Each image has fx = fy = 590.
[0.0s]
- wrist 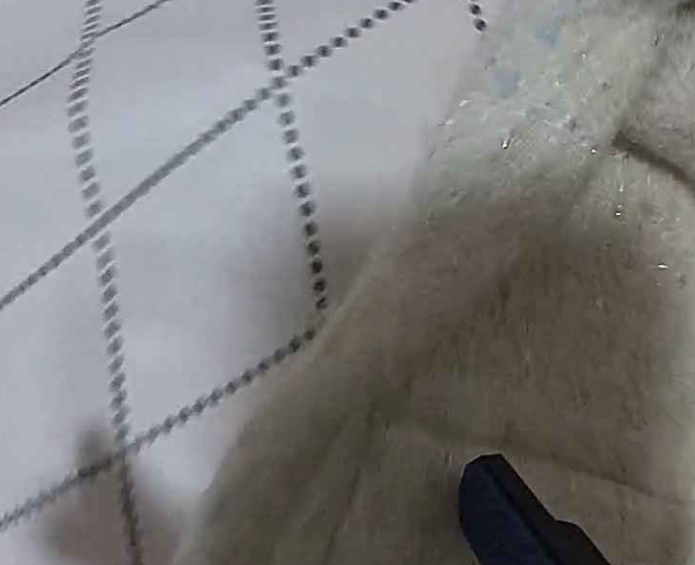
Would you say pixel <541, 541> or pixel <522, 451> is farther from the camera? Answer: It's pixel <522, 451>.
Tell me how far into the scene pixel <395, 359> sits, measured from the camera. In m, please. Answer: It's 0.119 meters away.
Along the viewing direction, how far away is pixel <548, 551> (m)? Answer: Around 0.079 meters.
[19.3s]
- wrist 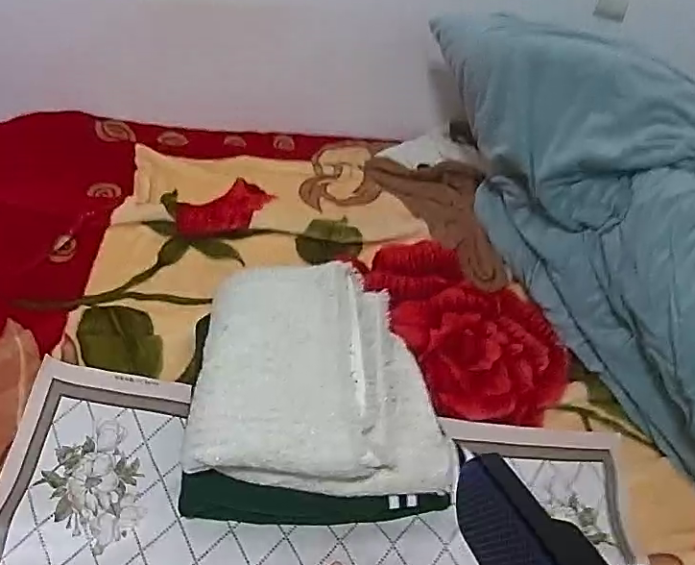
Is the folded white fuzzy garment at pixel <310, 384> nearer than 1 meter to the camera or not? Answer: yes
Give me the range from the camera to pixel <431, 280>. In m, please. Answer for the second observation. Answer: Maybe 1.039 meters.
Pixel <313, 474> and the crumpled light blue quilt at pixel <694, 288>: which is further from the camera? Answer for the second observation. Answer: The crumpled light blue quilt at pixel <694, 288> sits farther back.
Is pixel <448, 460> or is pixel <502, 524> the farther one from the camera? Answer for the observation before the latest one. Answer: The more distant is pixel <448, 460>.
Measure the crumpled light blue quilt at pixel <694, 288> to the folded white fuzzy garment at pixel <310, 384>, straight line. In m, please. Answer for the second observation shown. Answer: Best guess: 0.592 meters.
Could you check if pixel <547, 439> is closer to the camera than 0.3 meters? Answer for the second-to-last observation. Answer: yes
